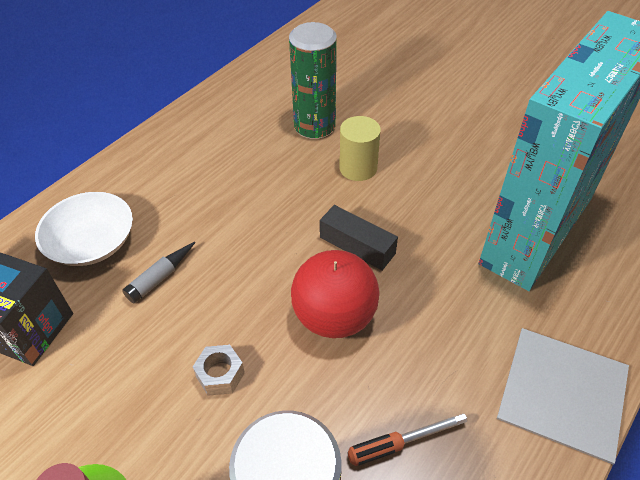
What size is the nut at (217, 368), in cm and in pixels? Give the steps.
Actual size ≈ 4.7 cm
Edge pixels: (204, 348), (233, 391)
Size in the image = √((233 − 204)² + (391 − 348)²) = 52 px
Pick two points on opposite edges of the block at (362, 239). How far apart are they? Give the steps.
Actual size ≈ 8.4 cm
Edge pixels: (321, 219), (394, 255)
Size in the image = √((394 − 321)² + (255 − 219)²) = 81 px
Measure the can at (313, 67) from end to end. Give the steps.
Actual size ≈ 13.8 cm
Edge pixels: (313, 22), (313, 138)
Size in the image = 138 − 22 = 116 px
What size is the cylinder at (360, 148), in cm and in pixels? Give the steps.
Actual size ≈ 7.3 cm
Edge pixels: (360, 116), (360, 180)
Size in the image = 180 − 116 = 64 px
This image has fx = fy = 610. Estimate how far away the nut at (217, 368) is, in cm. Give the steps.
Depth = focal length × actual size / size in the image = 610 × 4.7 / 52 = 55.1 cm
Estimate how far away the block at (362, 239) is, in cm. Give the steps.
Depth = focal length × actual size / size in the image = 610 × 8.4 / 81 = 63.3 cm
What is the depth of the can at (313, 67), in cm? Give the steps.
Depth = focal length × actual size / size in the image = 610 × 13.8 / 116 = 72.6 cm
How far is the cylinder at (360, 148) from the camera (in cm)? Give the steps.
Depth = focal length × actual size / size in the image = 610 × 7.3 / 64 = 69.6 cm
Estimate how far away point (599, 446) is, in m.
0.510
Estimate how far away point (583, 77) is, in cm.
48.9
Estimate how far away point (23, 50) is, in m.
2.419
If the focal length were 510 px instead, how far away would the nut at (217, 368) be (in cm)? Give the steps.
Depth = focal length × actual size / size in the image = 510 × 4.7 / 52 = 46.1 cm
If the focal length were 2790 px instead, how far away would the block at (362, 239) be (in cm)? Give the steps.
Depth = focal length × actual size / size in the image = 2790 × 8.4 / 81 = 289.3 cm
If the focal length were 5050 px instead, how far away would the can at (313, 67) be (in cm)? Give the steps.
Depth = focal length × actual size / size in the image = 5050 × 13.8 / 116 = 600.8 cm
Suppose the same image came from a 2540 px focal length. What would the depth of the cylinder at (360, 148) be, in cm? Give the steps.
Depth = focal length × actual size / size in the image = 2540 × 7.3 / 64 = 289.7 cm
